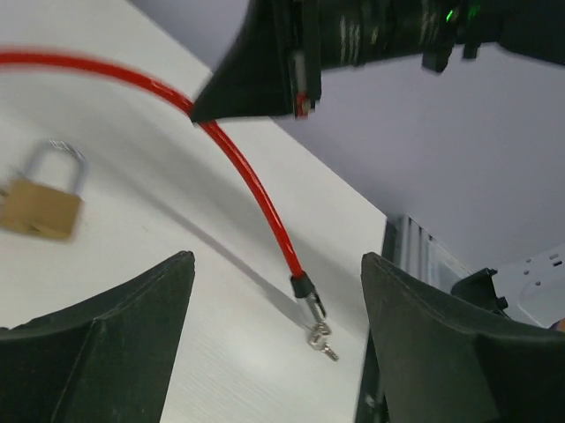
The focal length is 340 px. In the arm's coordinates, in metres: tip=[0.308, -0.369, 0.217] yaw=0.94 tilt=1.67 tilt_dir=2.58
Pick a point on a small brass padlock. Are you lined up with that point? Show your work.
Small brass padlock: pixel (36, 209)
Where the gripper would land, going straight down: (139, 396)
Gap right in the picture: about -0.129 m
Gap up in the picture: about 0.115 m
Picture right, in the arm's axes = (cos(yaw), sin(yaw)) = (cos(0.94), sin(0.94)) = (0.590, 0.808)
Picture up, in the arm's axes = (-sin(yaw), cos(yaw)) = (-0.808, 0.590)
Move = gap right * picture right + gap up * picture up = -0.129 * (0.590, 0.808) + 0.115 * (-0.808, 0.590) = (-0.169, -0.036) m
New position = tip + move = (0.308, -0.369) + (-0.169, -0.036) = (0.139, -0.405) m
Length of the move = sqrt((-0.169)^2 + (-0.036)^2) = 0.173 m
Lined up (within 0.02 m)? 0.173 >= 0.02, so no
